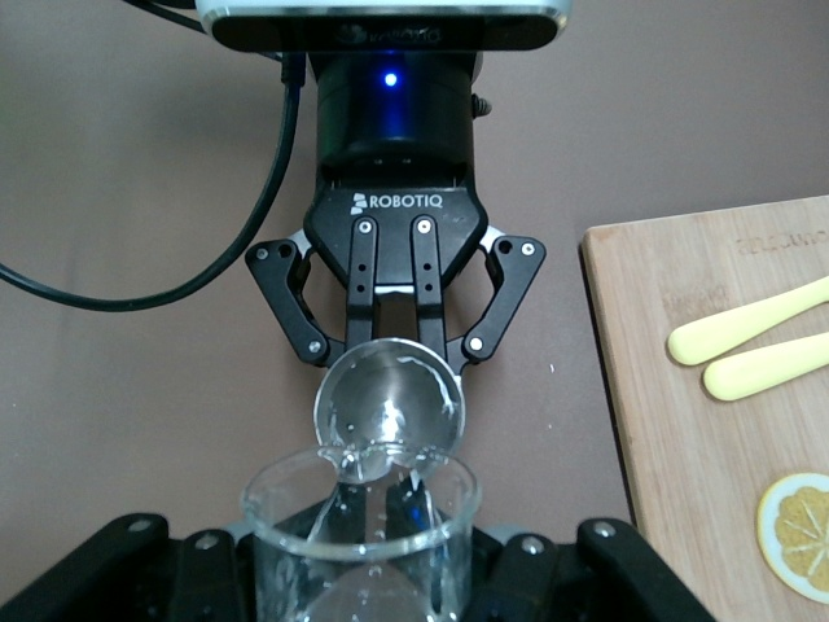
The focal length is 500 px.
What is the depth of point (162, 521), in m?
0.108
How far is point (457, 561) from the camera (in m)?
0.101
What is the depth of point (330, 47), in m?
0.151
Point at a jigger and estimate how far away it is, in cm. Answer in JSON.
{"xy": [390, 408], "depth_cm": 18.1}
